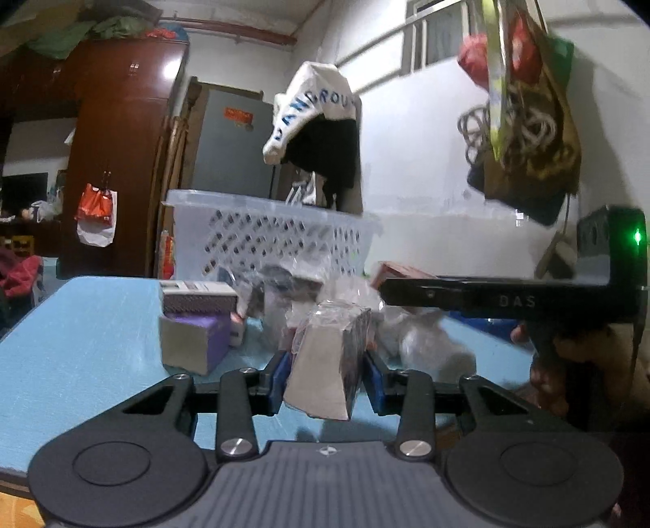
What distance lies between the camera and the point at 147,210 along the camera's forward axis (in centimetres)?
201.0

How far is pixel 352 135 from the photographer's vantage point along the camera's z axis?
1.448m

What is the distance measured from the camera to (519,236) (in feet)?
2.381

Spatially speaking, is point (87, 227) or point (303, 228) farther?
point (87, 227)

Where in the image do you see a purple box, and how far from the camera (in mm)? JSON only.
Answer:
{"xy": [195, 341], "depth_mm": 189}

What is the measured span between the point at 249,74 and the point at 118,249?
218.0 centimetres

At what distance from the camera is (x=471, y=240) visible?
2.893 feet

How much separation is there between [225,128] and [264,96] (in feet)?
2.104

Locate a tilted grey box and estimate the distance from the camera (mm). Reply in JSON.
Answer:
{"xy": [327, 365], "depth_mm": 129}

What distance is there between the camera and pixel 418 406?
0.081 meters

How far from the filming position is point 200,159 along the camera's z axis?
2.386m

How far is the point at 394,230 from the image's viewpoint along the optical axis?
1.227m

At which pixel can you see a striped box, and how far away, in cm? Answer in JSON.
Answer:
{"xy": [199, 298], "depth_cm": 20.2}

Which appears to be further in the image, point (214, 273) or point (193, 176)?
point (193, 176)

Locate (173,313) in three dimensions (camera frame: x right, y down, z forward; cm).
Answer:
(-10.7, 1.8, 19.4)

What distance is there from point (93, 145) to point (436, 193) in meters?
2.441

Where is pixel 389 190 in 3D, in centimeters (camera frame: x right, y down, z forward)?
(28.2, -42.7, 125.8)

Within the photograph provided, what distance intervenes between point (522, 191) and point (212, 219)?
1.986 ft

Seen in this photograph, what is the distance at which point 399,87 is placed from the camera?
1.166m

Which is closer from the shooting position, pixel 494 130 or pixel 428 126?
pixel 494 130

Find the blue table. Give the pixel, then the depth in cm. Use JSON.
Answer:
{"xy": [81, 325], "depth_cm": 21.7}
